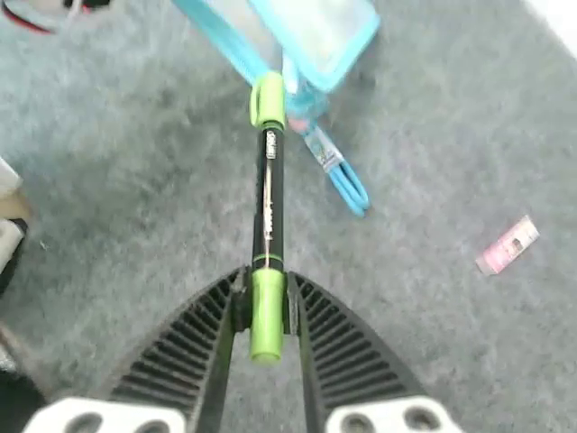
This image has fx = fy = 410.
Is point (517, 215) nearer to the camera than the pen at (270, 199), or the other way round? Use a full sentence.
Between the pen at (270, 199) and point (517, 215), the one closer to the camera is the pen at (270, 199).

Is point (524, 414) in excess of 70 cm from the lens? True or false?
False

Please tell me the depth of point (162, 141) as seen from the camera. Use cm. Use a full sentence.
Seen from the camera, point (162, 141) lies at a depth of 30.5 cm.

